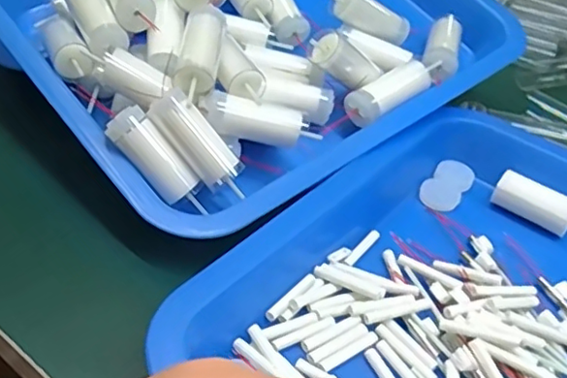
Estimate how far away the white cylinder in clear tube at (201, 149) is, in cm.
28.8
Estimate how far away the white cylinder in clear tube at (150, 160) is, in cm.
29.0
